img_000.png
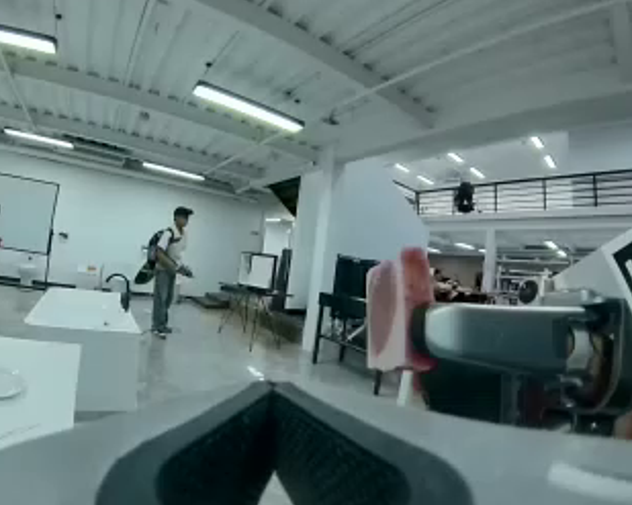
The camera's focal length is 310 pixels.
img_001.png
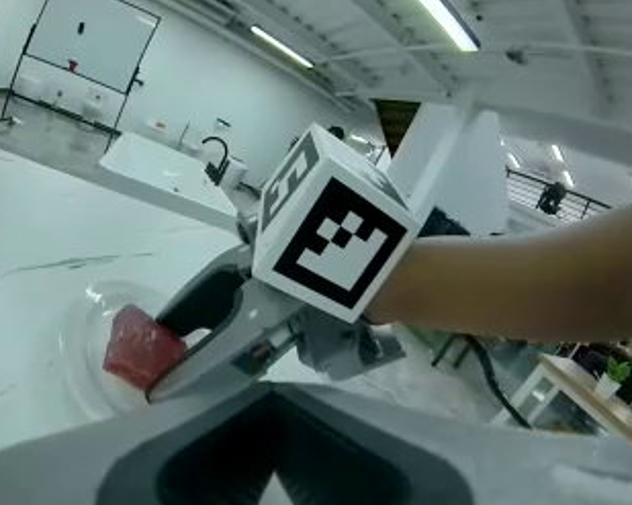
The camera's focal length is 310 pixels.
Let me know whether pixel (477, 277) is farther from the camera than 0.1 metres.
Yes.
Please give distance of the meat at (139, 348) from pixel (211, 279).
I'd say 0.07 metres.
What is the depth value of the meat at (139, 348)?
Maybe 0.18 metres.
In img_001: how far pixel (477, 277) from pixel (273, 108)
The distance is about 5.72 metres.
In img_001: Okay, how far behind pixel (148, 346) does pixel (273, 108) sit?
Pixel (273, 108) sits 5.00 metres further back.
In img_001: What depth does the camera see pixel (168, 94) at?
It's roughly 4.39 metres from the lens.
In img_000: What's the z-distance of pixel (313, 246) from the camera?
Its depth is about 4.68 metres.
